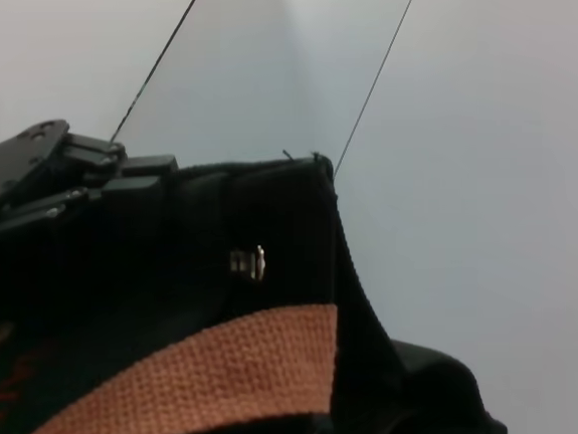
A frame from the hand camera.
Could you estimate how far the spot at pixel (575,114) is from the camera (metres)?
0.643m
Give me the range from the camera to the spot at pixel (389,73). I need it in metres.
0.760m
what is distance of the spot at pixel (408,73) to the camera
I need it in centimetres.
74.9cm
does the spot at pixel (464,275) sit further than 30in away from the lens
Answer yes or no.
no
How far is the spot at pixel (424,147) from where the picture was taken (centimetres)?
69.5cm
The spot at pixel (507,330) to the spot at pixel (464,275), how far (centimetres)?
6.7cm
